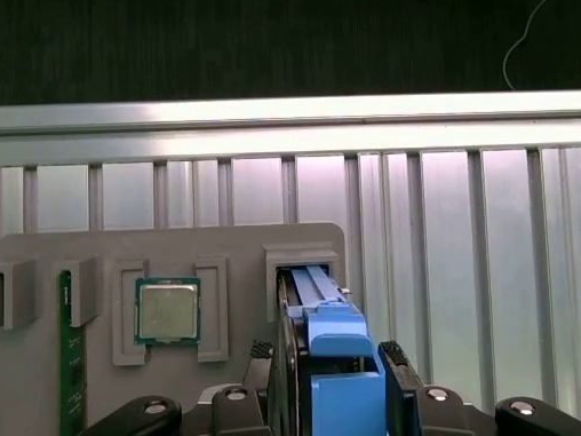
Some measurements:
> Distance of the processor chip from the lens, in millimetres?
254 millimetres
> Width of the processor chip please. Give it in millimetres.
36 millimetres
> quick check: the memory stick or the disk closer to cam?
the disk
